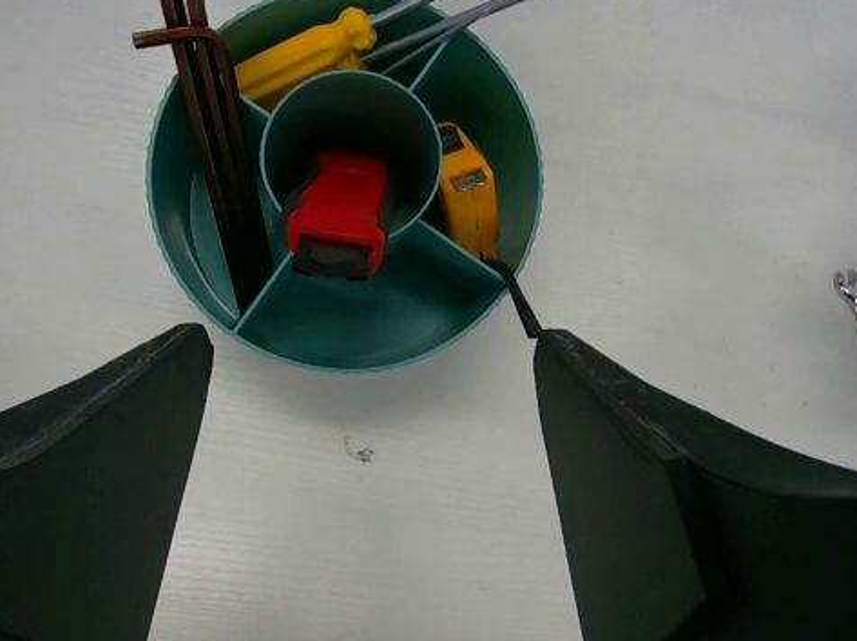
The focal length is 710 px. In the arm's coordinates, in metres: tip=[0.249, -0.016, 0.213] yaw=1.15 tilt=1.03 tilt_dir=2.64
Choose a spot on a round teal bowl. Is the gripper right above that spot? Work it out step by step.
Round teal bowl: at (386, 321)
Going straight down, the gripper lands at: (336, 354)
Offset right in the image ≈ 0.023 m
Offset up in the image ≈ 0.016 m
Image right, in the arm's axes = (cos(yaw), sin(yaw)) = (cos(1.15), sin(1.15)) = (0.408, 0.913)
Image up, in the arm's axes = (-sin(yaw), cos(yaw)) = (-0.913, 0.408)
Move = offset right · image right + offset up · image up = 0.023 · (0.408, 0.913) + 0.016 · (-0.913, 0.408) = (-0.005, 0.028) m
Target = tip + move = (0.249, -0.016) + (-0.005, 0.028) = (0.244, 0.012) m
Length of the move = √((-0.005)² + 0.028²) = 0.028 m
Lined up (within 0.02 m)? 0.028 ≥ 0.02, so no
